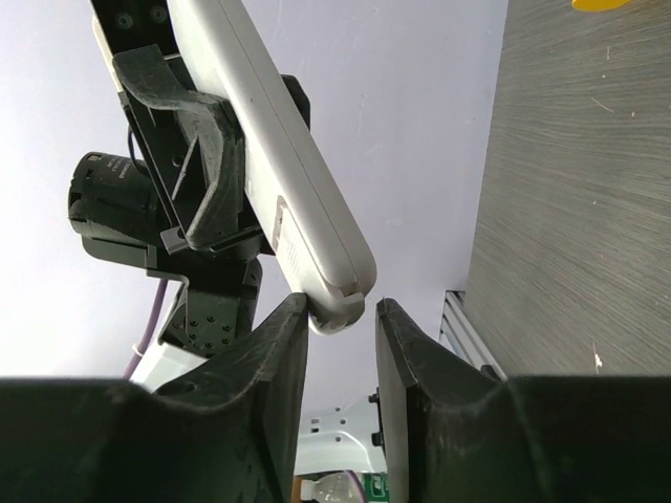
Say whether the spot at pixel (398,316) is located less than 2.4 inches from the camera that shot this. (yes/no)
=> No.
Please determine how far apart the spot at pixel (577,276) and the spot at pixel (472,279) are.
=> 10 inches.
Who's closer to the camera, the spot at pixel (213,396) or the spot at pixel (472,279)?
=> The spot at pixel (213,396).
